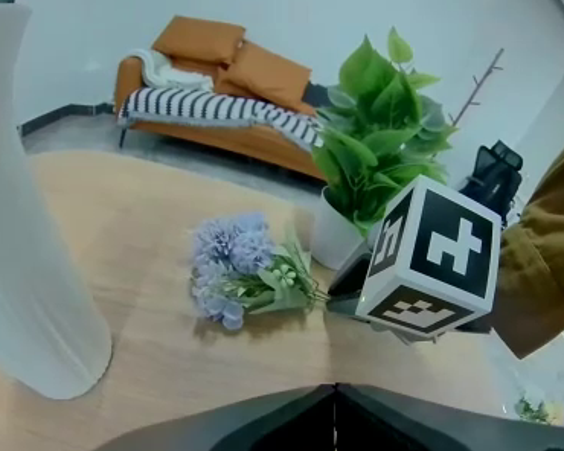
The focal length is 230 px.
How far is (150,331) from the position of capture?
0.20 meters

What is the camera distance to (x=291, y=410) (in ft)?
0.23

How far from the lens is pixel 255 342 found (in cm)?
22.4

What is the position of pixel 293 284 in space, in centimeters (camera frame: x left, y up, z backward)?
(-1.0, -5.8, -22.4)

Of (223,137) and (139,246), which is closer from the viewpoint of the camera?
(139,246)

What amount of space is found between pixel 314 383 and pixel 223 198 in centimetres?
33.2

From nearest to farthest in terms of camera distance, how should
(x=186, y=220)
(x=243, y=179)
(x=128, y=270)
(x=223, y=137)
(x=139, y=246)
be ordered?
(x=128, y=270), (x=139, y=246), (x=186, y=220), (x=223, y=137), (x=243, y=179)

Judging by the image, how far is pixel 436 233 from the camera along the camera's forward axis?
0.11 metres

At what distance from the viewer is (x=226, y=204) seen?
41.2cm

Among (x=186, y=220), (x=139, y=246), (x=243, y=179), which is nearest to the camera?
(x=139, y=246)

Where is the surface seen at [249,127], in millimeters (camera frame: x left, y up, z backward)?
(192, 550, -1311)

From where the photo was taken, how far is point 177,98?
1.27 metres

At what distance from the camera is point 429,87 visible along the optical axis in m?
1.61

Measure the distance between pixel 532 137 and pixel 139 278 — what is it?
3338 millimetres

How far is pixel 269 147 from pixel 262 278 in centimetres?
127.0

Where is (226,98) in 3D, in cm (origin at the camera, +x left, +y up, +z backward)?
(36.2, 79.2, -142.4)

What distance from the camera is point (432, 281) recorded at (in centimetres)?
9.7

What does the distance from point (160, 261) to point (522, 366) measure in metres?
1.97

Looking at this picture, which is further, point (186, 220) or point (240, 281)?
point (186, 220)

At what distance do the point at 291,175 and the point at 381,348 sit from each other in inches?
62.17

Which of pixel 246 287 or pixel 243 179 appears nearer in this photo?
pixel 246 287

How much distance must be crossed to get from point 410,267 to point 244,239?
15.4cm

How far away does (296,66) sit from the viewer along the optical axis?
158.1 cm
